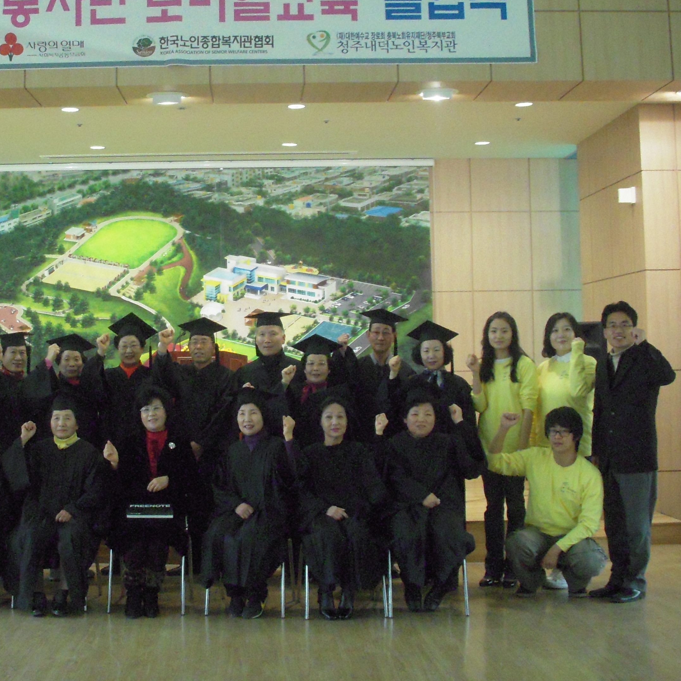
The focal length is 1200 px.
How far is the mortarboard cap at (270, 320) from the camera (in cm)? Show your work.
Opposite edges: (246, 316), (286, 316)
True size ~ 25.4 cm
Apparent size = 286 - 246 = 40 px
Distance = focal length * true size / apparent size = 1200 * 25.4 / 40 = 762.0 cm
